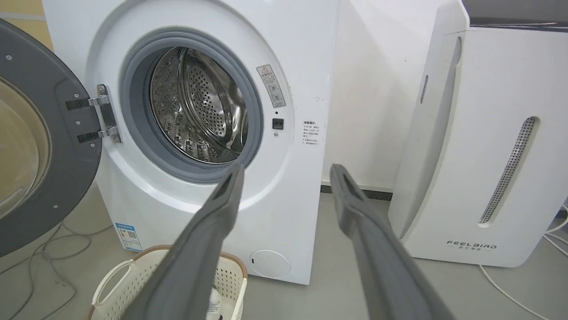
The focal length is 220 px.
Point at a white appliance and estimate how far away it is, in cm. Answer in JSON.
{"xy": [207, 70], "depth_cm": 79.6}
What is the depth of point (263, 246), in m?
0.566
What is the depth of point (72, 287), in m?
0.601
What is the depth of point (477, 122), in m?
0.489
